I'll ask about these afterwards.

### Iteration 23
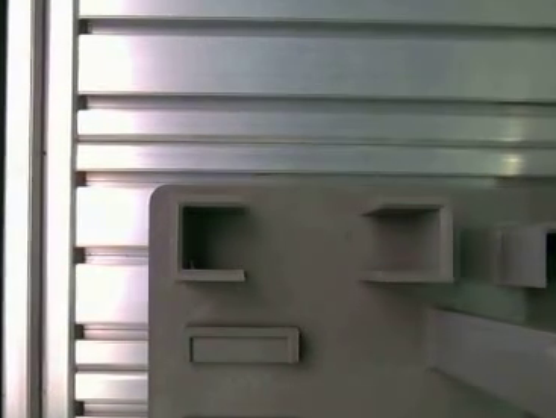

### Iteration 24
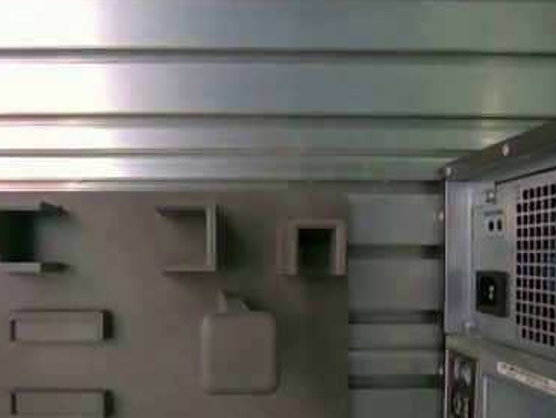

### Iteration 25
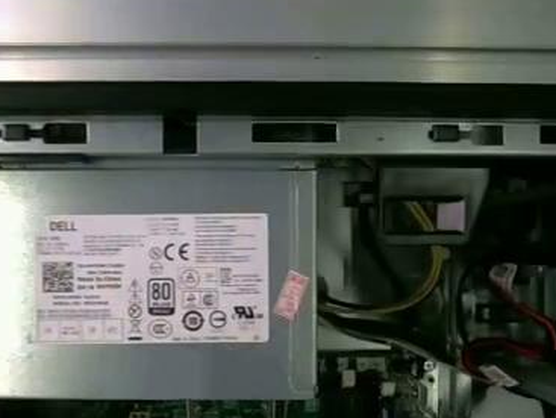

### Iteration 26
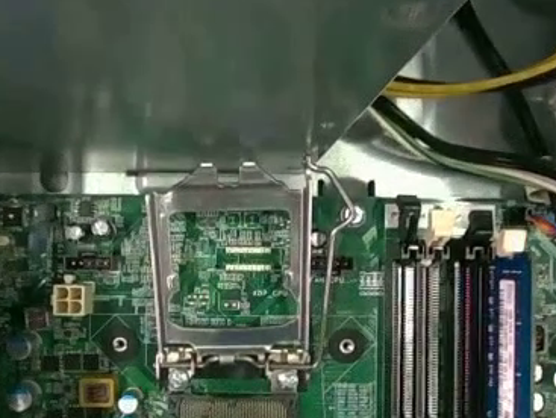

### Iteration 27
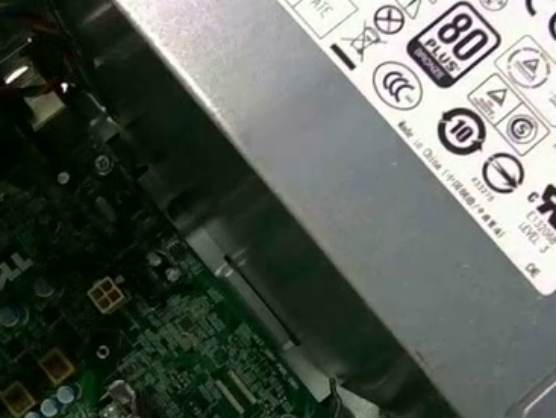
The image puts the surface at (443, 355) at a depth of 8.2 cm.
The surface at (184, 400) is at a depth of 21.3 cm.
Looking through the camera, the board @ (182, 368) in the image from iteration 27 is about 21.5 cm away.
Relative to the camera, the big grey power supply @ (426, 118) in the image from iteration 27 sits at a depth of 8.9 cm.
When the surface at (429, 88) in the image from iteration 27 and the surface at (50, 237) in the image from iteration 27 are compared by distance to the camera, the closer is the surface at (429, 88) in the image from iteration 27.
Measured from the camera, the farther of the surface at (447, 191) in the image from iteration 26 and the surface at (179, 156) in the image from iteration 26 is the surface at (447, 191) in the image from iteration 26.
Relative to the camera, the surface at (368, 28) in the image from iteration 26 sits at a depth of 7.9 cm.
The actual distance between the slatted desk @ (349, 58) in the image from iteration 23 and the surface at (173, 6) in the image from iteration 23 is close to 9.6 cm.
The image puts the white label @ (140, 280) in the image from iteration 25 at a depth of 19.4 cm.
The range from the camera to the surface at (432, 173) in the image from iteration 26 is 21.4 cm.
